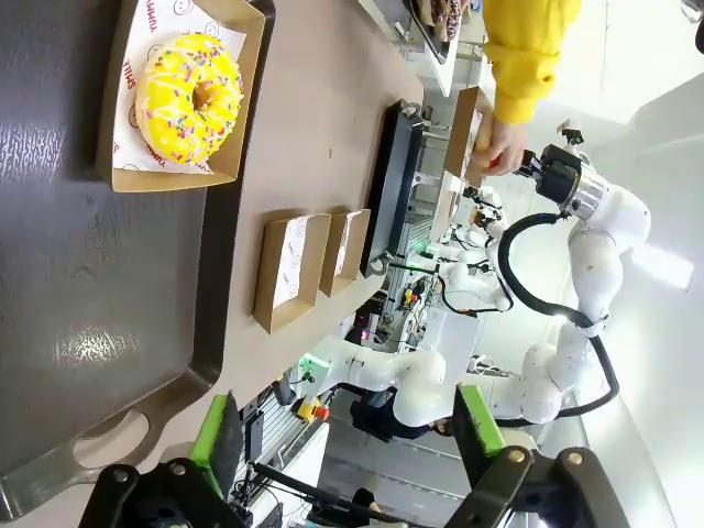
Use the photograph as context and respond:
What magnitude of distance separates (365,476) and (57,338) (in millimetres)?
4080

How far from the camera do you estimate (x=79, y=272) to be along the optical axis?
225 mm

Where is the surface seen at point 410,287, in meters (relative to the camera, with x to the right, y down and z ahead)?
(0.426, 0.131, 2.817)

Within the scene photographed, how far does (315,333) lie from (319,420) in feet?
2.49

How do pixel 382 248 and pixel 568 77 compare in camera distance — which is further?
pixel 568 77

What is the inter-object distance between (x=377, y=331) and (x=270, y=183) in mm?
2616

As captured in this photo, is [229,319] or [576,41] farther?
[576,41]

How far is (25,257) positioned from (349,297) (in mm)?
704

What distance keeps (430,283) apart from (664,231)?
1.98 m

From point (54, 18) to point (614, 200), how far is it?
0.71m

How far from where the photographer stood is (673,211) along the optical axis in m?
2.25

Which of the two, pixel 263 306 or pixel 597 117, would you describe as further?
pixel 597 117

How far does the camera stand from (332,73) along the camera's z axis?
497 millimetres

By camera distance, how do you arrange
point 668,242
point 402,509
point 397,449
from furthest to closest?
1. point 397,449
2. point 402,509
3. point 668,242

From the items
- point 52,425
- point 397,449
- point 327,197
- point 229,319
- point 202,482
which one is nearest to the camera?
point 202,482

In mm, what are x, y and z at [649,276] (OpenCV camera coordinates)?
(2331, 58, 2496)

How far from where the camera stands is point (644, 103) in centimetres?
291.1

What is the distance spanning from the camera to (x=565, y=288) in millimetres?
4374

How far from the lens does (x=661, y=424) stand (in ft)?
5.88

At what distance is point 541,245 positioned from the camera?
4419 millimetres

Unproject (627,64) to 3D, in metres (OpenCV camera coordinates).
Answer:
(3.176, -2.354, 3.342)

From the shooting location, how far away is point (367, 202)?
0.81m

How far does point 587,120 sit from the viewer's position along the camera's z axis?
11.838 ft
